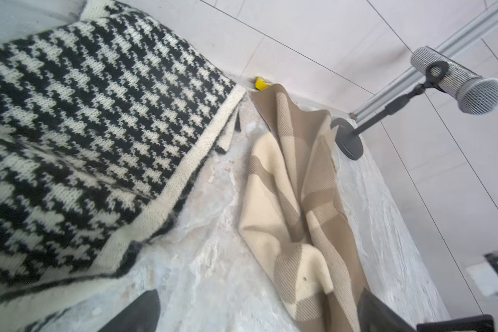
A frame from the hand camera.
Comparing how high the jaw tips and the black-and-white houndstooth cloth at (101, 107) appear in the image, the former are lower.
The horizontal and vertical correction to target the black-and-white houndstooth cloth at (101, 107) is 15.5 centimetres to the left and 5.1 centimetres up.
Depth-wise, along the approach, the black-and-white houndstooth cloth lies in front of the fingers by 14.9 centimetres.
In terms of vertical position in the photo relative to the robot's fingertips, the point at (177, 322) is further down.
